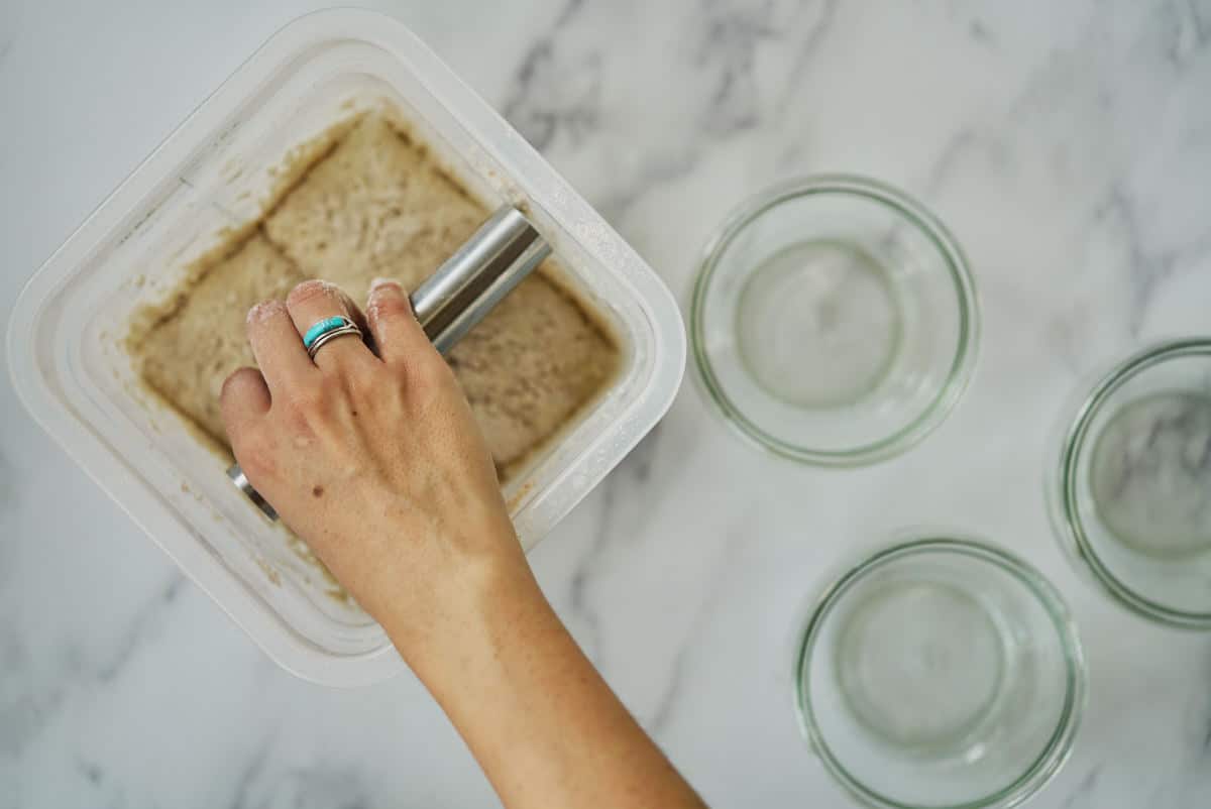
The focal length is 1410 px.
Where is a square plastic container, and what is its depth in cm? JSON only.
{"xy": [236, 194], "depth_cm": 55.4}
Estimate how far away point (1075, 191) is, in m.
0.589
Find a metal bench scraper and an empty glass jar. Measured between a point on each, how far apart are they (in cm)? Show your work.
Metal bench scraper: pixel (460, 292), depth ≈ 52.1 cm
Empty glass jar: pixel (834, 321), depth ≈ 60.0 cm
Offset across the image ≈ 15.1 cm
Depth offset = 60.0 - 52.1 = 7.9 cm
Distance = √(offset across the image² + depth offset²) = √(15.1² + 7.9²) = 17.0 cm
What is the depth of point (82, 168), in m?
0.583
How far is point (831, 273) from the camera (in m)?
0.600
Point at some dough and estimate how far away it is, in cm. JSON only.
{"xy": [405, 246], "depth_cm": 55.5}
